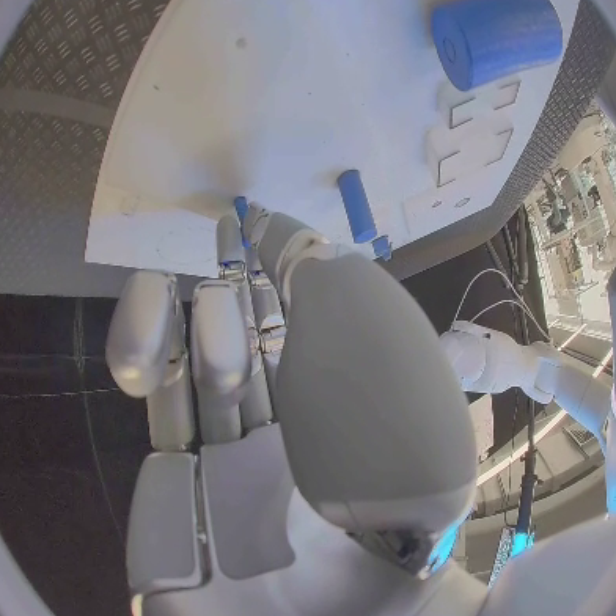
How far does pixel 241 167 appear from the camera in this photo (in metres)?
0.119

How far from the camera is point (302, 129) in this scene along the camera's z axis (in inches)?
4.14

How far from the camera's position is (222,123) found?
0.087 meters

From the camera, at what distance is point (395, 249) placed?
1.142ft

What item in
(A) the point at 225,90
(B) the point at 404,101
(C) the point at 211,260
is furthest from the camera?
(C) the point at 211,260

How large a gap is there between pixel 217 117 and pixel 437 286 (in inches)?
32.46

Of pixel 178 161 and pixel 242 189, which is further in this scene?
pixel 242 189

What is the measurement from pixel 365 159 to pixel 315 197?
4.9 cm

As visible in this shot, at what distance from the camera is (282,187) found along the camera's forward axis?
0.484 ft

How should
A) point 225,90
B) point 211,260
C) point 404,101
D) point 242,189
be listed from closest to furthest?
point 225,90 < point 404,101 < point 242,189 < point 211,260

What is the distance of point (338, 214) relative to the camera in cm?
20.3

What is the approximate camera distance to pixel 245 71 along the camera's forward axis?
68 mm

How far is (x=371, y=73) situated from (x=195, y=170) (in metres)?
0.108

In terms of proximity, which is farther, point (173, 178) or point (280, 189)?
point (280, 189)

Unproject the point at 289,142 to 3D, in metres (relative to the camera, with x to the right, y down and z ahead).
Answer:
(-0.011, -0.079, 0.112)

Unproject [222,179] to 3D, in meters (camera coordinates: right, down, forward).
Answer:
(-0.057, -0.067, 0.123)

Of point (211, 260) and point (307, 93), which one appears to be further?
point (211, 260)

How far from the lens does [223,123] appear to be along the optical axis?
0.088 meters

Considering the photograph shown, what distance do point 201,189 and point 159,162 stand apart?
3.4cm

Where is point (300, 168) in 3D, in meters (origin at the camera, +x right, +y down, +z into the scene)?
(-0.005, -0.077, 0.134)

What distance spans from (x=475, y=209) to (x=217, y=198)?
1.209ft

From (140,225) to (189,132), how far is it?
8.5cm

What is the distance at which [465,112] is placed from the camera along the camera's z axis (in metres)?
0.088
